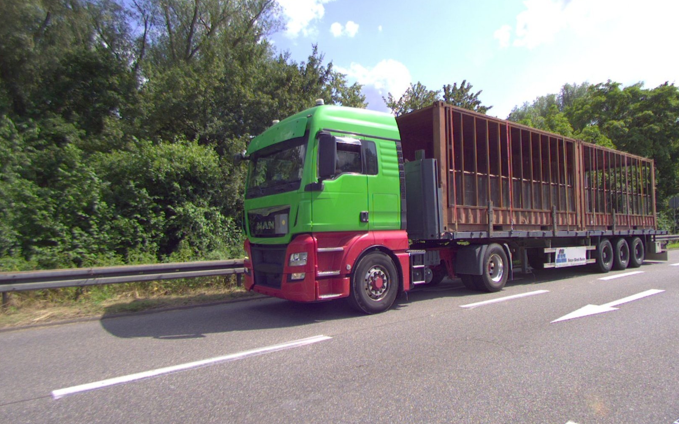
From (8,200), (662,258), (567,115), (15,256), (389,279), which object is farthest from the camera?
(567,115)

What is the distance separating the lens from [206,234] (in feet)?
41.4

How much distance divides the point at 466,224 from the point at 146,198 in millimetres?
8769

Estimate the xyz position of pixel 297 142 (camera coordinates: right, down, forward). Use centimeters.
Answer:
(-71, -115, 724)

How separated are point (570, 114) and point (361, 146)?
39.0m

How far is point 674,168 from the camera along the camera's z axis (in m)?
36.5

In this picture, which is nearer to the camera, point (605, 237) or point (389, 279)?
point (389, 279)

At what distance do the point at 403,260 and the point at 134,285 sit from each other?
18.3 feet

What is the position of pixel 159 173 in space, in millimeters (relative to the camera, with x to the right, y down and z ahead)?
(-5169, -1061, 12205)

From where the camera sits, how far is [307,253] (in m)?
6.75

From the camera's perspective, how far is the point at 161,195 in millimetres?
12357

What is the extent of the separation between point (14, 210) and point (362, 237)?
10160 mm

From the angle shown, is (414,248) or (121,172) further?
(121,172)

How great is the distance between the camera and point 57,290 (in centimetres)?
810

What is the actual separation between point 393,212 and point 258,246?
259 centimetres

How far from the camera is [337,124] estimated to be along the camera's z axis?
692cm

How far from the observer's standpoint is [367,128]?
7275 mm

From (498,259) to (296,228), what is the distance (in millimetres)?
5315

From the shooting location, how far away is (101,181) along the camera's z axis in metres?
12.2

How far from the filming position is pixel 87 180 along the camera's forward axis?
466 inches

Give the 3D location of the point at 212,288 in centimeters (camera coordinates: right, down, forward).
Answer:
(-271, 157, 904)

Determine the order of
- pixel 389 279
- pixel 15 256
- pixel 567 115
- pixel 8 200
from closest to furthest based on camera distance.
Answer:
pixel 389 279, pixel 15 256, pixel 8 200, pixel 567 115

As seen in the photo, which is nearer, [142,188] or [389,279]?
[389,279]
